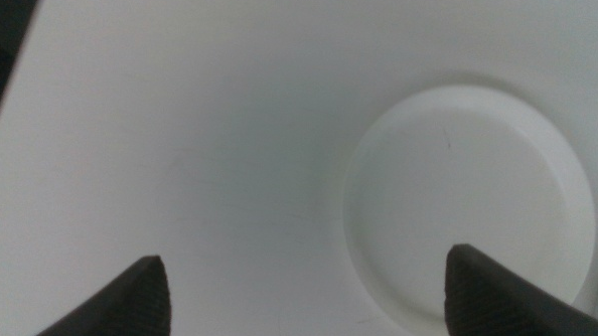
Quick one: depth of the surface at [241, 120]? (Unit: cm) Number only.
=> 32.0
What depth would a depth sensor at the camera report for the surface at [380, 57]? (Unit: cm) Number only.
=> 34.2
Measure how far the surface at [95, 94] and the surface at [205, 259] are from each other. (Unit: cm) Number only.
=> 13.5
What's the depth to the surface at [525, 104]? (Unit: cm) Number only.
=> 34.6
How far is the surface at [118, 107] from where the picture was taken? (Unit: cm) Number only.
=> 31.1
